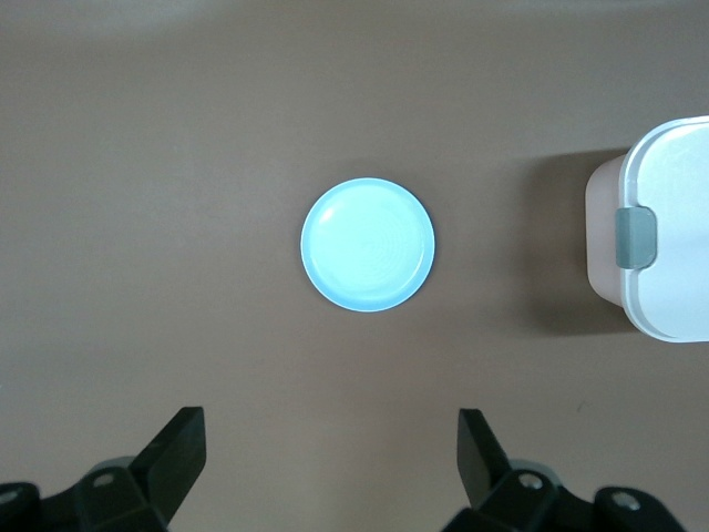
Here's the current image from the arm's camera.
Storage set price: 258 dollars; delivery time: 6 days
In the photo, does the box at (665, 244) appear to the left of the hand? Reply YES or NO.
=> NO
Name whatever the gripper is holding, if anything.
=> Nothing
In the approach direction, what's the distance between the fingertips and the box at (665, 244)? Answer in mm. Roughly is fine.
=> 290 mm
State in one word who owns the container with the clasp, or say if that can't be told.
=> Unknown
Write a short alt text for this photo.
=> A light blue disc and a pale container with a grey clasp sit on a plain surface in front of a black gripper.
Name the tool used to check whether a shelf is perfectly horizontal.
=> A spirit level
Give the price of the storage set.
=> 258 dollars
